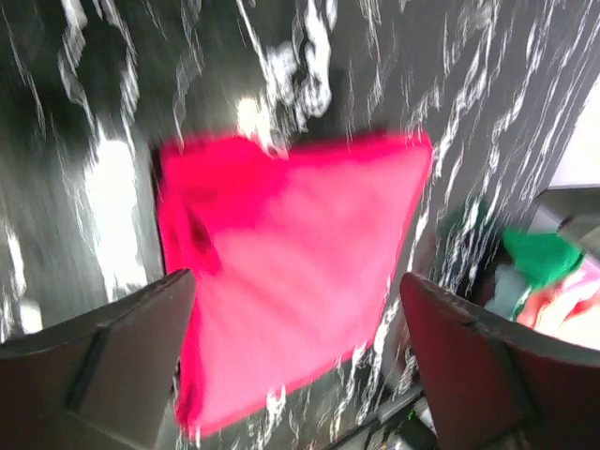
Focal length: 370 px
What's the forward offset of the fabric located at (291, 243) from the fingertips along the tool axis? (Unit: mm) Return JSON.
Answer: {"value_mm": 79}
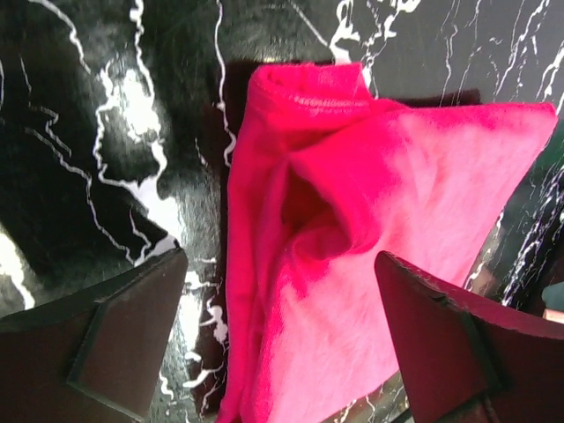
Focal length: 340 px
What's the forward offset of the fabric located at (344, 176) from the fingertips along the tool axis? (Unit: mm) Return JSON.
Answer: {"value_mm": 16}
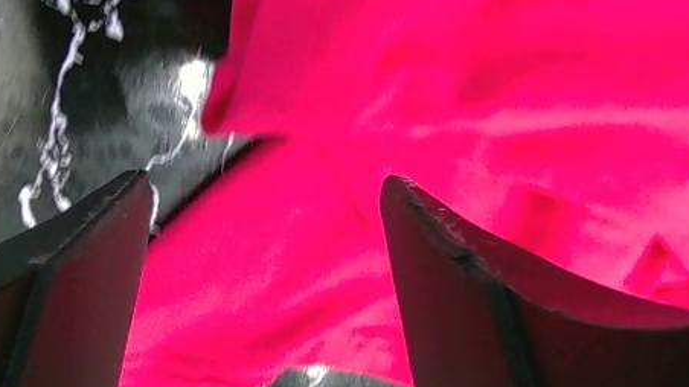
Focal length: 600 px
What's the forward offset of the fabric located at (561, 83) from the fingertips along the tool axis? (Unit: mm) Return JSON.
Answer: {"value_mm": 29}
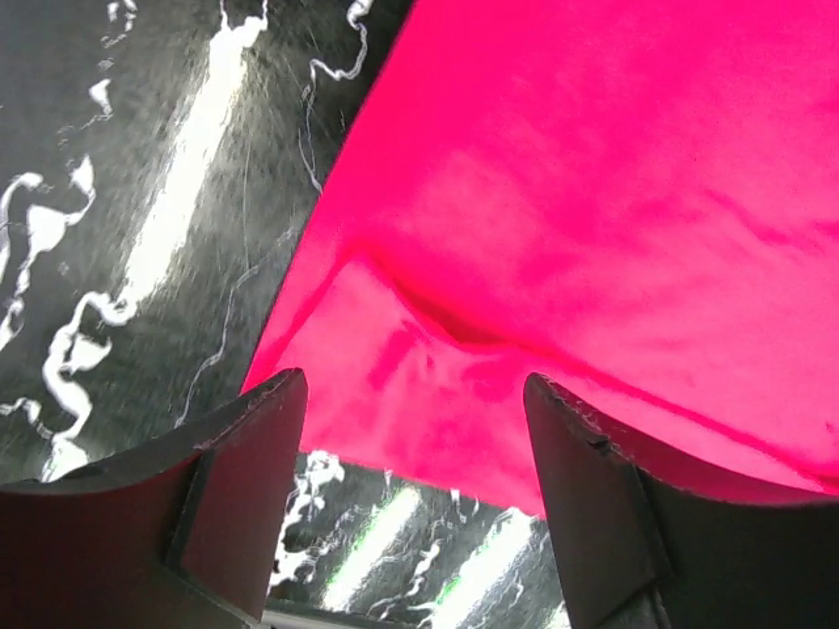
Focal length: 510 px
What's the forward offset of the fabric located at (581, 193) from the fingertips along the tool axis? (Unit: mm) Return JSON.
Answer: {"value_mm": 119}
